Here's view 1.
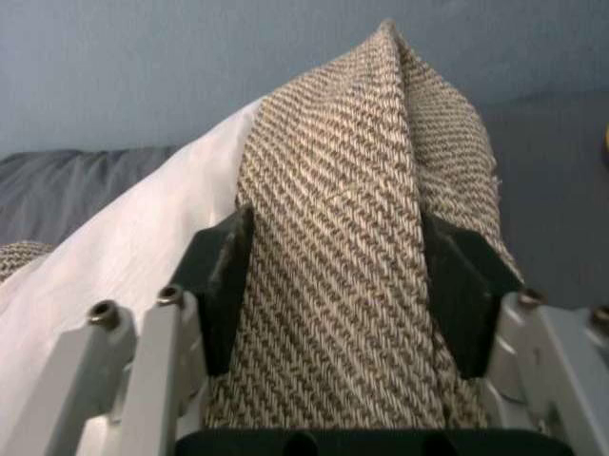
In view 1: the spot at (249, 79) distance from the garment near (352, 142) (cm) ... 26.3
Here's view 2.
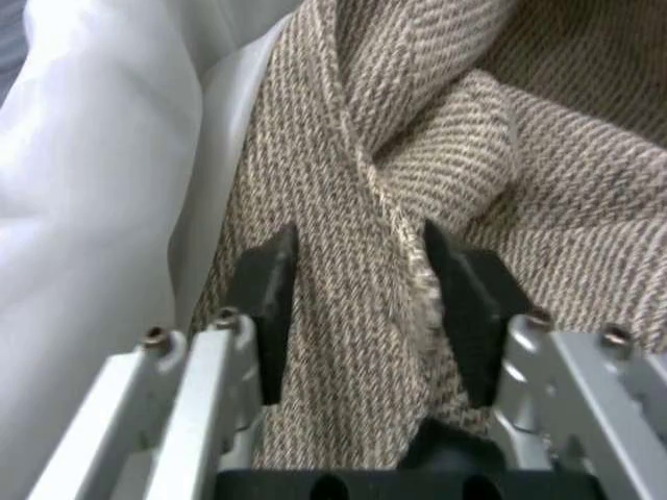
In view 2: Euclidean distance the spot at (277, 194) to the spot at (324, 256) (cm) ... 3.0
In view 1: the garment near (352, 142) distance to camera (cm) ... 12.7
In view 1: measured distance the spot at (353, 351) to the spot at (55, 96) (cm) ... 55.3
